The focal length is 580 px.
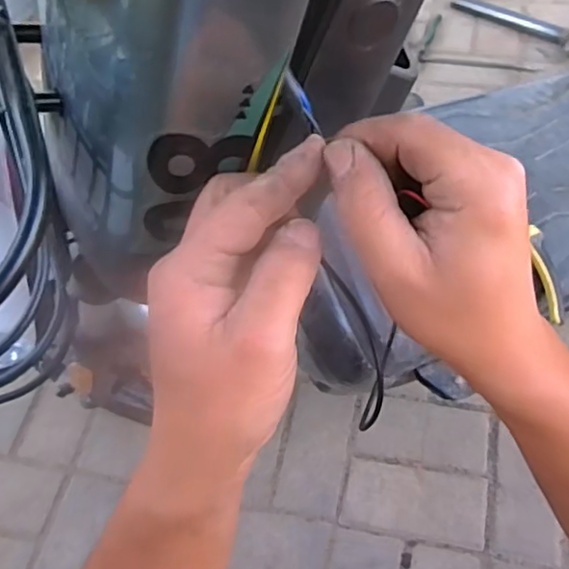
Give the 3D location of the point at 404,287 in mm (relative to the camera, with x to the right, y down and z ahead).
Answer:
(47, 1, 224)

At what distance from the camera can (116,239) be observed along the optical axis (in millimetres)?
325

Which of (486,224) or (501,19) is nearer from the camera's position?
(486,224)

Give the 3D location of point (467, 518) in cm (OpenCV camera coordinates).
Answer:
(24.6, 31.5, 75.3)

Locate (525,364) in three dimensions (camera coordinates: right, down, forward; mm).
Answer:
(103, 34, 241)

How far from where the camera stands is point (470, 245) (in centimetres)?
21.1

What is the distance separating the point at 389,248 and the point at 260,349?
0.203 feet

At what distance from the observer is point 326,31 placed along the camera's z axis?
0.214 meters

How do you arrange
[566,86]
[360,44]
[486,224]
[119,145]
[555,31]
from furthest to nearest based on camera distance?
[555,31], [566,86], [119,145], [360,44], [486,224]

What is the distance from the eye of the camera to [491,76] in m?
1.205

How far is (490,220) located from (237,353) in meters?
0.103

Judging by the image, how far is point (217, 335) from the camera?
21.5cm

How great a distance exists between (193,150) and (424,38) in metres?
1.188

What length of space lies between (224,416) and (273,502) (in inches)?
25.38

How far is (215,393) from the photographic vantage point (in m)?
0.213

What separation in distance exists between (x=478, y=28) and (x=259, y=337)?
1.282m

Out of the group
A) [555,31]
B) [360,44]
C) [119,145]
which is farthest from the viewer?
[555,31]

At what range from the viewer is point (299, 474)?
2.684 ft

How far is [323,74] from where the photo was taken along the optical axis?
235mm

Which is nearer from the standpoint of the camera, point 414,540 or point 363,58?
point 363,58

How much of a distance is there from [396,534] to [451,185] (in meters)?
0.665

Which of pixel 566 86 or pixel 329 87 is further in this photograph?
pixel 566 86

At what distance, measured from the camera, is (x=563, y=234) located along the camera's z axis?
0.611 meters
